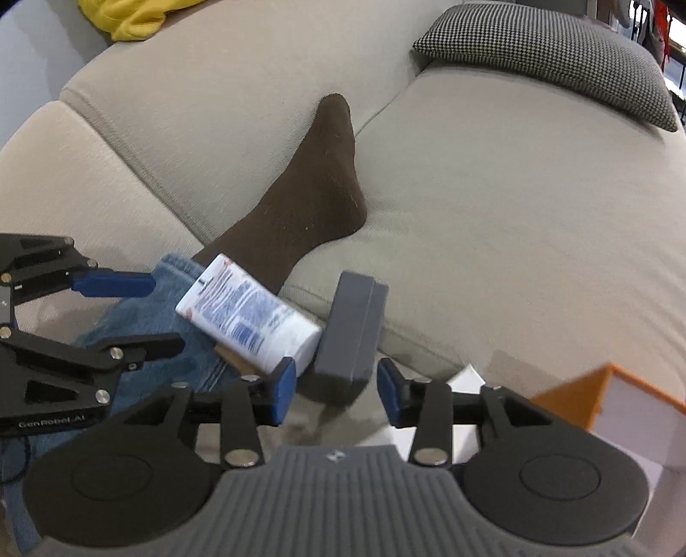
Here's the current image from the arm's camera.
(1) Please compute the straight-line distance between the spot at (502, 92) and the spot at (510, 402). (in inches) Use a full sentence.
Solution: From the spot at (502, 92) to the spot at (510, 402) it is 21 inches.
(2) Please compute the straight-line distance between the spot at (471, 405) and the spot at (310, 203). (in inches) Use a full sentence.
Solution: From the spot at (471, 405) to the spot at (310, 203) it is 11 inches.
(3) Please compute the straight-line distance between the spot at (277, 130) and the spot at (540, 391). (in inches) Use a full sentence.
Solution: From the spot at (277, 130) to the spot at (540, 391) it is 15 inches.
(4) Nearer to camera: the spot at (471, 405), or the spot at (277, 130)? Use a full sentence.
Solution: In this photo, of the spot at (471, 405) and the spot at (277, 130), the one closer to the camera is the spot at (471, 405).
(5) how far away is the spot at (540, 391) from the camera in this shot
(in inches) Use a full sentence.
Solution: The spot at (540, 391) appears at a camera distance of 8 inches.
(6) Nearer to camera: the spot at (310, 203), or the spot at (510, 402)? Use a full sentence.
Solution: Between the spot at (310, 203) and the spot at (510, 402), the one more in the foreground is the spot at (510, 402).
